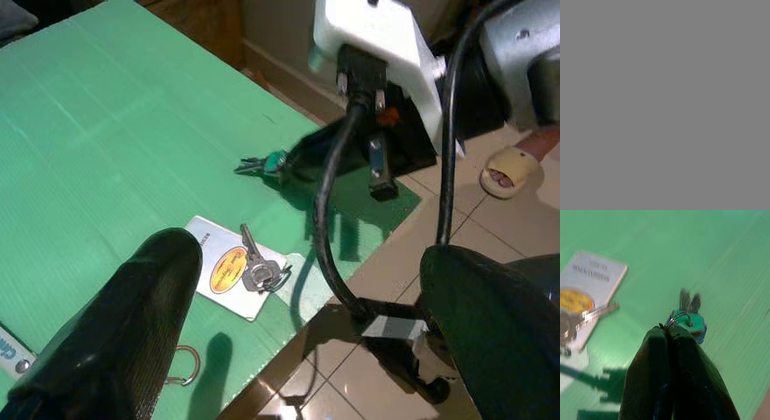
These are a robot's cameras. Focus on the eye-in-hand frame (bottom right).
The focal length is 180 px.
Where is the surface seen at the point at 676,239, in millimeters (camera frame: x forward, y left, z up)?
(170, -10, 71)

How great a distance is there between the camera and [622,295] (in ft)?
0.472

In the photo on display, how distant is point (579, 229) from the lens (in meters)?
0.169

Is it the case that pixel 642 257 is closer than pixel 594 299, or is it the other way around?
pixel 594 299

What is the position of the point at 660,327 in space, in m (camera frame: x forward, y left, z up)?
(0.128, 0.003, -0.009)

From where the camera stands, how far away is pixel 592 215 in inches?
6.96

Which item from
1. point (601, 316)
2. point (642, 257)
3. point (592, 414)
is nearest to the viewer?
point (592, 414)

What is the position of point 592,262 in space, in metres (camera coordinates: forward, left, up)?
(0.152, 0.063, 0.045)

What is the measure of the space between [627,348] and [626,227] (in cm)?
11.8

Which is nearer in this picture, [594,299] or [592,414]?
[592,414]

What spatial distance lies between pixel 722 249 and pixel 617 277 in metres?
0.099

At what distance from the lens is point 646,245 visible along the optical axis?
0.166 meters

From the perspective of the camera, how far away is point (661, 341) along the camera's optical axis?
7.5cm

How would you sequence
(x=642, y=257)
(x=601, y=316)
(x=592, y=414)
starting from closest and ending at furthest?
(x=592, y=414) → (x=601, y=316) → (x=642, y=257)

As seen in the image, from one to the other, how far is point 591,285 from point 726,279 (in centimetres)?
11.2

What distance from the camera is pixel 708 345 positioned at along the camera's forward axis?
0.434 feet

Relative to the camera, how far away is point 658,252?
6.43 inches

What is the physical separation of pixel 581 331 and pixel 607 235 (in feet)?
0.320

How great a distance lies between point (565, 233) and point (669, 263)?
0.105m

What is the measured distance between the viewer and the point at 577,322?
5.03 inches

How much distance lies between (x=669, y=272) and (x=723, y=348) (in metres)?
0.074

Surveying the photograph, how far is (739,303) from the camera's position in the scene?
0.148 m

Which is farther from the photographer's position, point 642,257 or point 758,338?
point 642,257
